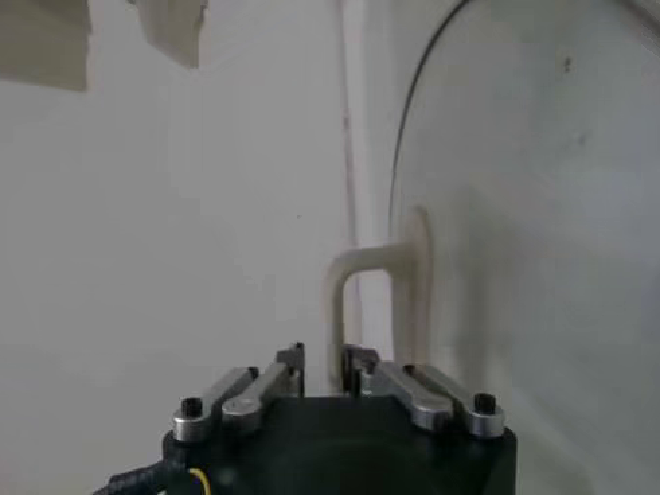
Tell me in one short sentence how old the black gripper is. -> I can't tell the gripper's age from this photo.
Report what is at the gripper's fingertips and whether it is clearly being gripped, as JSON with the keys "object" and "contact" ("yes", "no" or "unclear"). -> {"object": "beige lever handle", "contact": "unclear"}
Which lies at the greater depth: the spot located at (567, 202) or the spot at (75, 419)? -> My answer is the spot at (75, 419).
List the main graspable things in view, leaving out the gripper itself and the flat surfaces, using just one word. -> Handle
